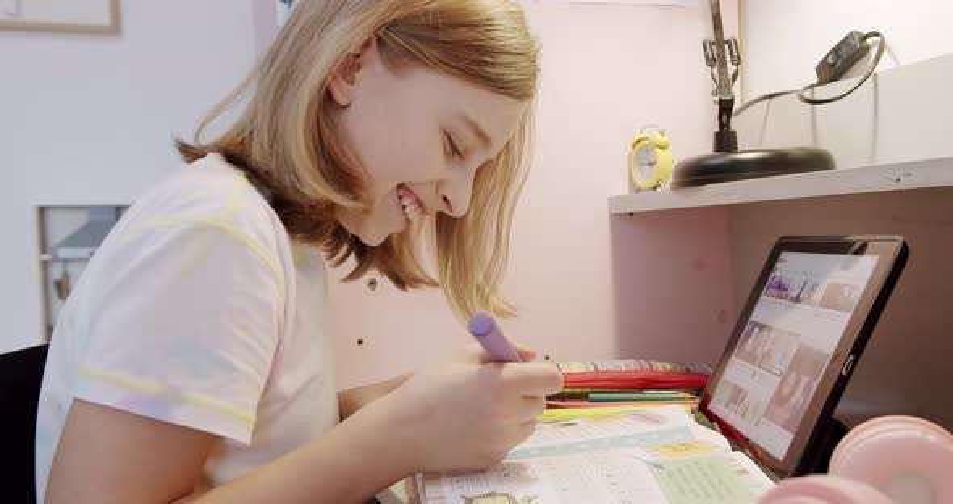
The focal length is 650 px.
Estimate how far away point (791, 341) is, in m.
0.56
